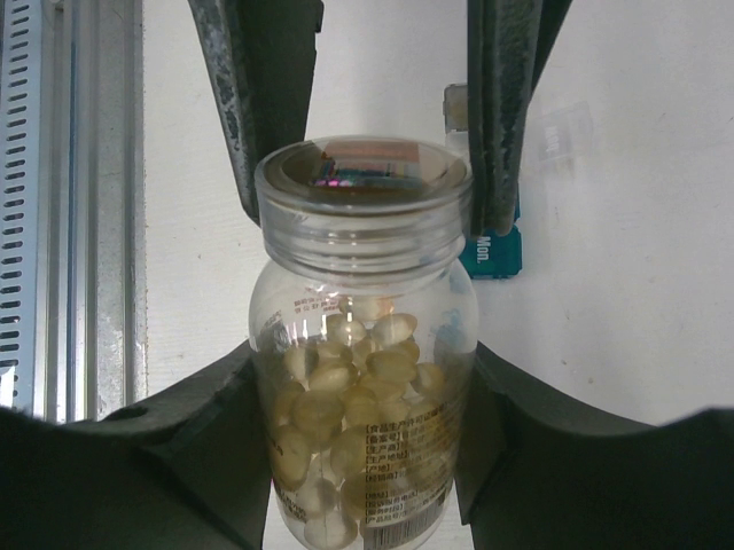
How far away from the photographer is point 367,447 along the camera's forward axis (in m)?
0.087

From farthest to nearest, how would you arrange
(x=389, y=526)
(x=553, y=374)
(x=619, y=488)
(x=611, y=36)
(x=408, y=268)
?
(x=611, y=36) → (x=553, y=374) → (x=389, y=526) → (x=408, y=268) → (x=619, y=488)

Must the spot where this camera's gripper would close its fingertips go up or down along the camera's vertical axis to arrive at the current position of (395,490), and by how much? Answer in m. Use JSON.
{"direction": "down", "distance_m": 0.027}

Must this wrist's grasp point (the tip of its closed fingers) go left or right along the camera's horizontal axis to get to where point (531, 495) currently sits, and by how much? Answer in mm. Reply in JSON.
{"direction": "right", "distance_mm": 26}

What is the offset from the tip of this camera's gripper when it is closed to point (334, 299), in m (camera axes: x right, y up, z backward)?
(-0.005, 0.014, 0.071)

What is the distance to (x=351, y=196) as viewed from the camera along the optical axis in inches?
2.74

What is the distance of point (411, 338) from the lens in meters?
0.081

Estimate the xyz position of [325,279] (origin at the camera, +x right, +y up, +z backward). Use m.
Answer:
(-0.007, 0.000, -0.077)

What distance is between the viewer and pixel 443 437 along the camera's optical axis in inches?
3.73

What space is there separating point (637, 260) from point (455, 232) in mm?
220

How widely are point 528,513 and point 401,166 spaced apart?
0.199ft

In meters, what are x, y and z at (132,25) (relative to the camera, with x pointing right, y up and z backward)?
(-0.179, 0.191, -0.334)

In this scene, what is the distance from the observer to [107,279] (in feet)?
1.011

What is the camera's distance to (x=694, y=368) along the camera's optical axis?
0.782ft

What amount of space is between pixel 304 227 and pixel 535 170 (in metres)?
0.232

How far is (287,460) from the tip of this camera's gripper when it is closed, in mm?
60

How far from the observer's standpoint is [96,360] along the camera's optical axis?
0.301 meters

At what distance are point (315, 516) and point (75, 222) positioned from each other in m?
0.312

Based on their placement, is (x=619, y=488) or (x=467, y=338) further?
(x=467, y=338)

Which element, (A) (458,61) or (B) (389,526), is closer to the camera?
(B) (389,526)

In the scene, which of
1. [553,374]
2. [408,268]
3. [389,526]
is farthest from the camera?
[553,374]

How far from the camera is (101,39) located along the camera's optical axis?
33.8 centimetres

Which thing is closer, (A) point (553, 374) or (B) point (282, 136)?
(B) point (282, 136)

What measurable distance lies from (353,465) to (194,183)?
0.265m

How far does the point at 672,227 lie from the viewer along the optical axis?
25.0cm

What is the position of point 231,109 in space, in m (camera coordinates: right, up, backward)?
(-0.026, 0.032, -0.083)

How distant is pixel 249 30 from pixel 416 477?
0.305 ft
